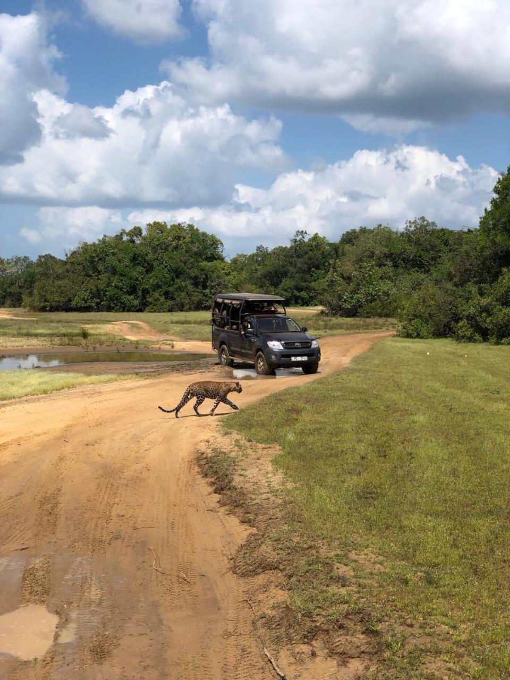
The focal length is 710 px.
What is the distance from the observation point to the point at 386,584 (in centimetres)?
638

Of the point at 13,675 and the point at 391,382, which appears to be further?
the point at 391,382

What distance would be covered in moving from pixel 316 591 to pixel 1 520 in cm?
454

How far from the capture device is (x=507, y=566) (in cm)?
660

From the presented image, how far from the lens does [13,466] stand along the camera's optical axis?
37.2 feet

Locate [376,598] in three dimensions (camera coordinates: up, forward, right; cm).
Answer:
(-222, 615, 104)

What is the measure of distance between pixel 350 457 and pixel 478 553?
151 inches

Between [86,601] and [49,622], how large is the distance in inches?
19.0

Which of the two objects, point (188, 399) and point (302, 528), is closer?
point (302, 528)

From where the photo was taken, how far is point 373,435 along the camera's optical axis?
12.1 meters

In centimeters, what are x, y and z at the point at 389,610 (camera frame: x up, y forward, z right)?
(-223, 589, 111)

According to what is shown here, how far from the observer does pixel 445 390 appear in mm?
16984

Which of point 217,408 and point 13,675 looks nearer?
point 13,675

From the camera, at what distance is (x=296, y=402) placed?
15.1 m

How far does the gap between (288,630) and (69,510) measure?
4.32 metres

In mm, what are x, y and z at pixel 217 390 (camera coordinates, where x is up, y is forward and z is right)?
(-1096, 15438, -809)

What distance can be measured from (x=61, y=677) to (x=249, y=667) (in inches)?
55.9

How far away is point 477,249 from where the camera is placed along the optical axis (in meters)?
38.3

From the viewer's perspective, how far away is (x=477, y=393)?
16688mm

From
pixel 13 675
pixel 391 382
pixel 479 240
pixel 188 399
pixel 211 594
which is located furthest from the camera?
pixel 479 240

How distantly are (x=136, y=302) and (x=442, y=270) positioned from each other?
107 ft

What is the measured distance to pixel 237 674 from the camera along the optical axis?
17.7ft

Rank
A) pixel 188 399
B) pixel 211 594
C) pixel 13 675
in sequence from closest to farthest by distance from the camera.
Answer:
pixel 13 675 < pixel 211 594 < pixel 188 399
